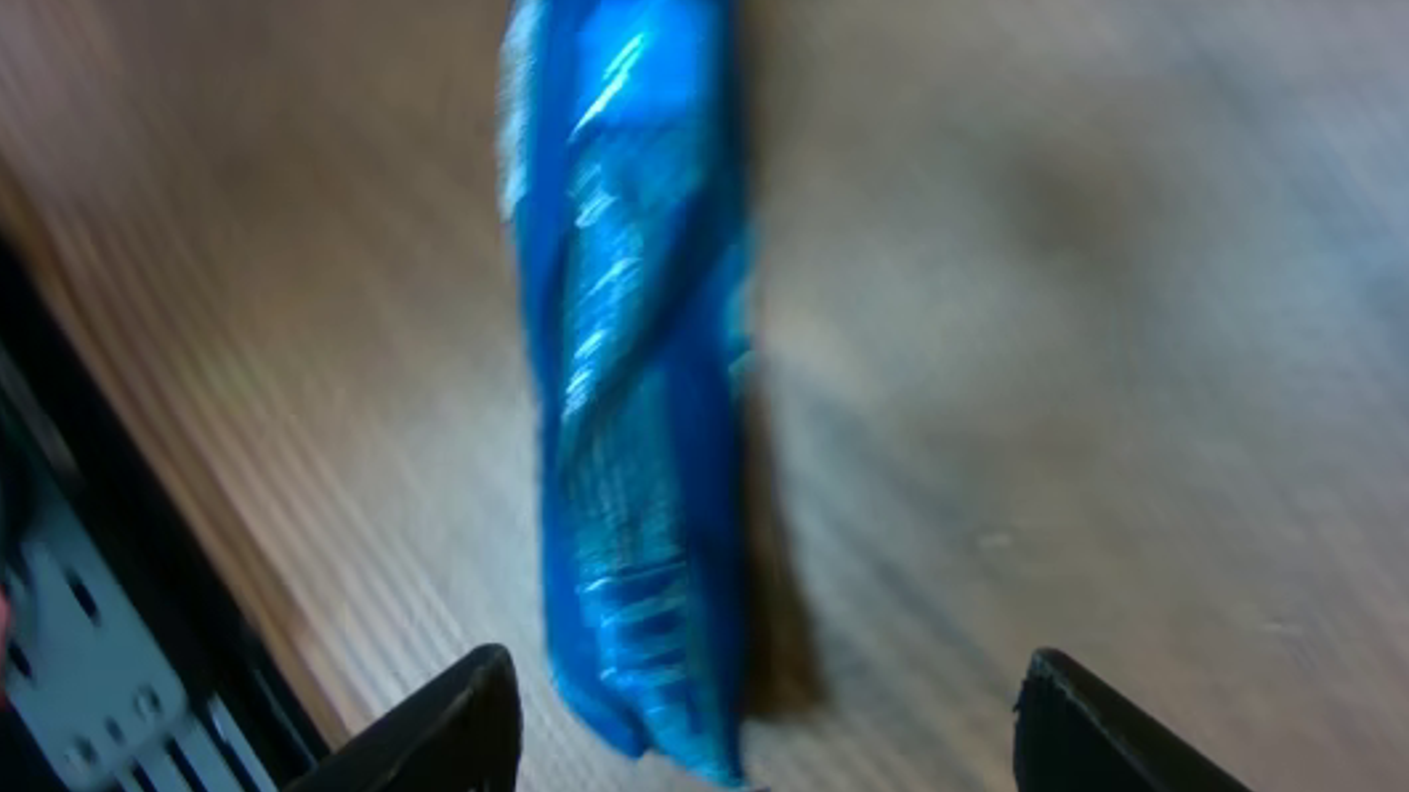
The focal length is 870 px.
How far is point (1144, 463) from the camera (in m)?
0.17
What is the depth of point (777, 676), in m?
0.21
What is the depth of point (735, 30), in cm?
18.6
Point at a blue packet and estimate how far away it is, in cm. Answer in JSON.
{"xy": [634, 330], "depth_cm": 17.2}
